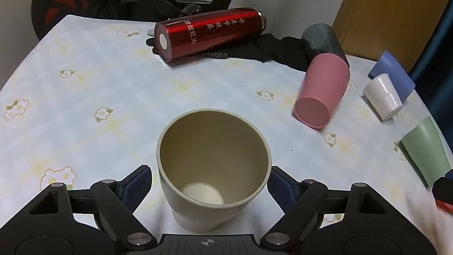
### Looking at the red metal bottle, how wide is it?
5.3 centimetres

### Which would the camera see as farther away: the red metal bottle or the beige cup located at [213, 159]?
The red metal bottle

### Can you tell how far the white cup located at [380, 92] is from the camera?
31.2 centimetres

